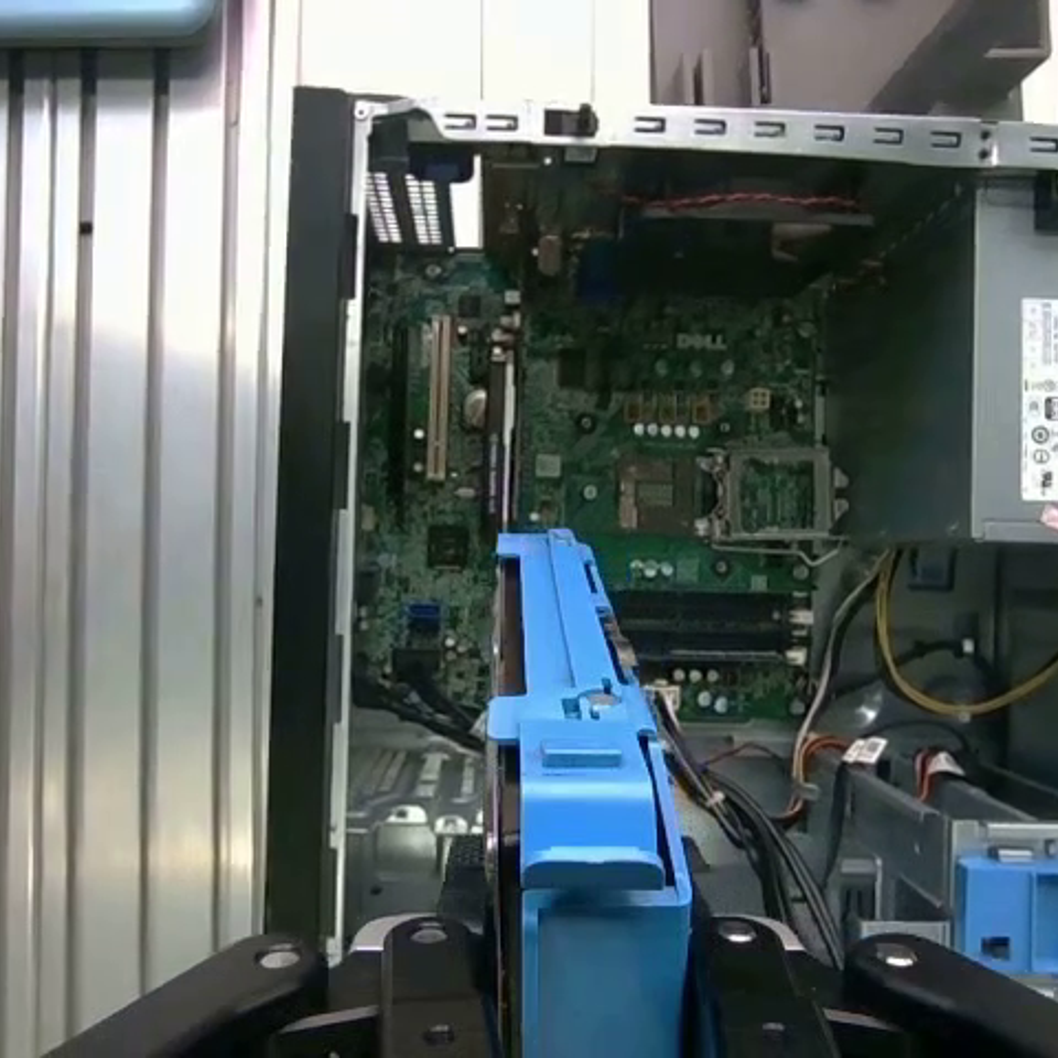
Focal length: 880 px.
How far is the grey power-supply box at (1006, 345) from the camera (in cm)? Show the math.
Real span ~ 13.9 cm
Opposite edges: (1003, 541), (1009, 181)
Apparent span = sqrt((1009 - 1003)**2 + (541 - 181)**2) = 360 px
Distance = focal length * real span / apparent span = 880 * 13.9 / 360 = 34.0 cm
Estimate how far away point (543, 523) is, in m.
0.464
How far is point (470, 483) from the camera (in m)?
0.467
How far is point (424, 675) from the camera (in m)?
0.410
